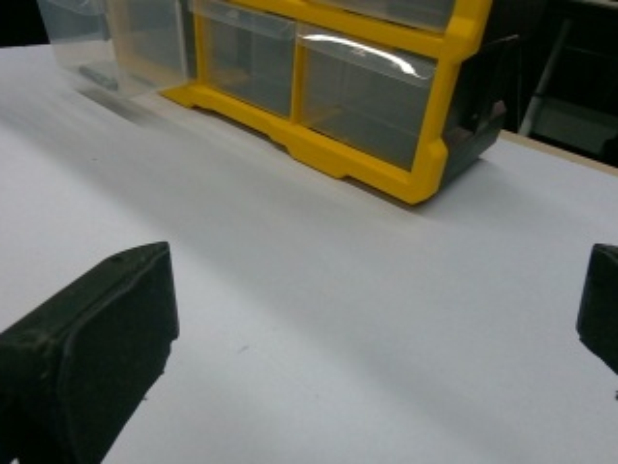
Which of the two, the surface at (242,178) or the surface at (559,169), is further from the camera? the surface at (559,169)
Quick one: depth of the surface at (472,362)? 20.4 centimetres
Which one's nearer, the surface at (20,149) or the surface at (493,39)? the surface at (493,39)
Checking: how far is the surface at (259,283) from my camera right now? 23.9 centimetres
